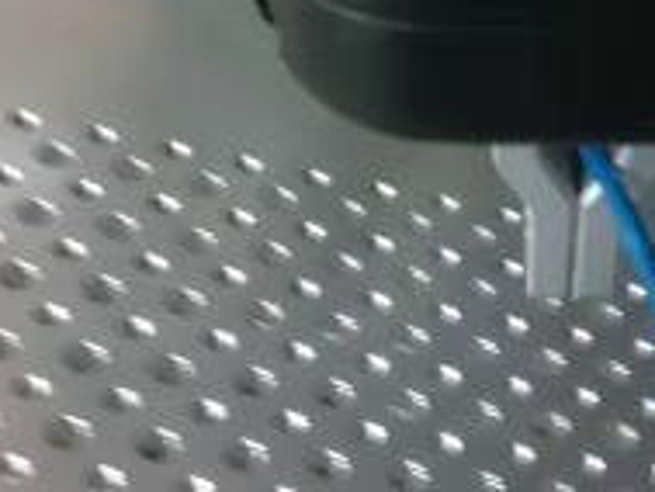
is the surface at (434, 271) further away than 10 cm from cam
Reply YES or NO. YES
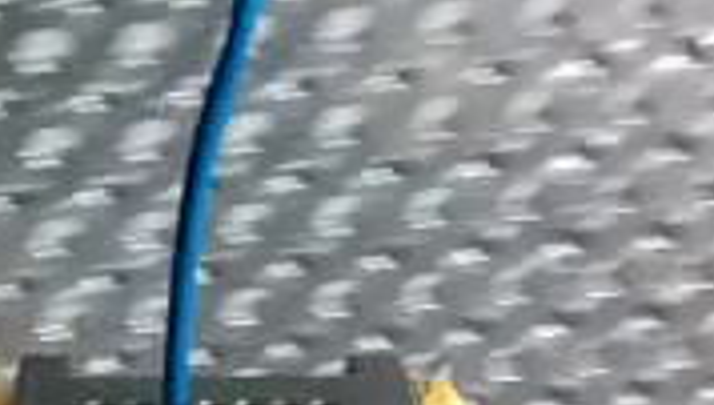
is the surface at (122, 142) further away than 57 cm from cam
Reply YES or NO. NO
